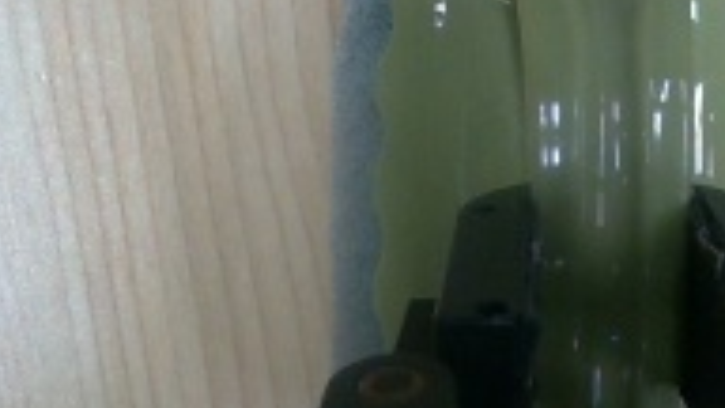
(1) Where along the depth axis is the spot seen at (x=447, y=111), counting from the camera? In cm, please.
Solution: 10.6cm
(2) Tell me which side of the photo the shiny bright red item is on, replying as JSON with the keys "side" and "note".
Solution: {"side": "right", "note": "The shiny item is green, not bright red."}
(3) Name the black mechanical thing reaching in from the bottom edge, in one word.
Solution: Gripper
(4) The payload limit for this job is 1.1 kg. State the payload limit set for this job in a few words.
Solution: 1.1 kg
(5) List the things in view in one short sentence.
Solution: A pale wood-grain surface, a blue-grey strip, a shiny green item and black gripper parts are in view.
